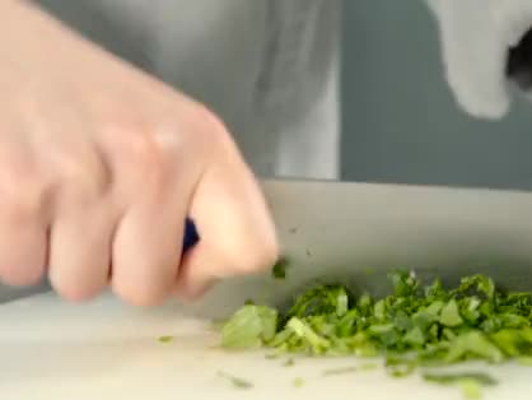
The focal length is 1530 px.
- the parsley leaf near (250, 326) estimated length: 2 centimetres
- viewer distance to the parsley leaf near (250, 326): 51 centimetres
